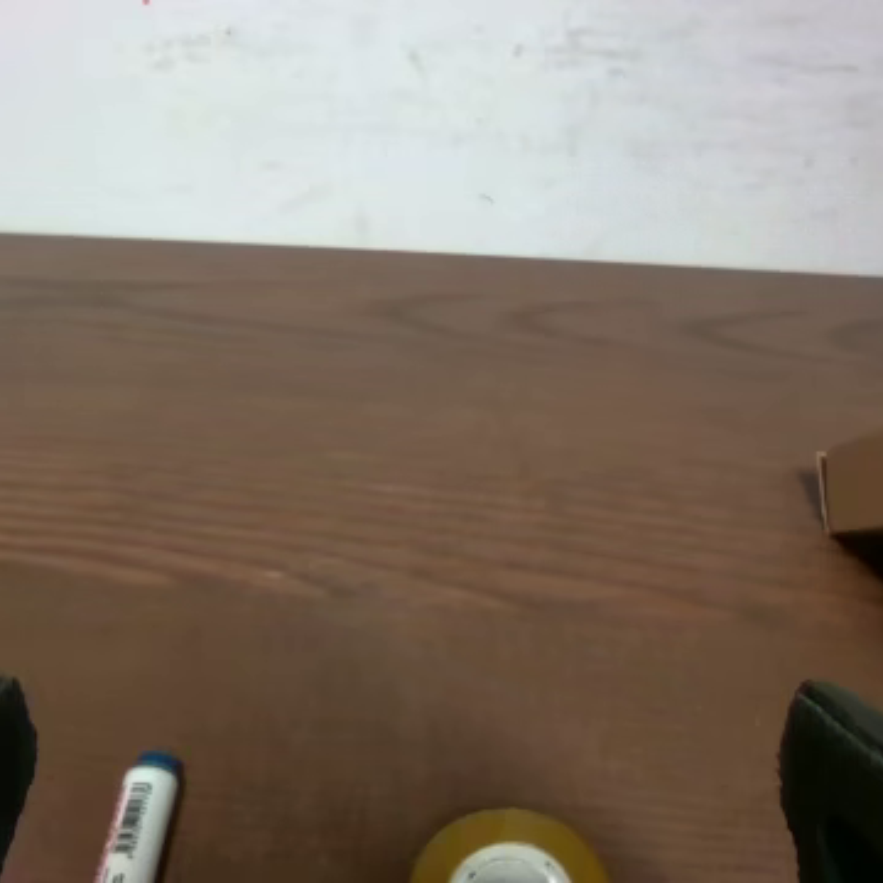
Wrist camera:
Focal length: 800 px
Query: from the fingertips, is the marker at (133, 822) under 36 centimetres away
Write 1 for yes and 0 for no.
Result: 1
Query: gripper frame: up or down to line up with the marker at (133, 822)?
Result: down
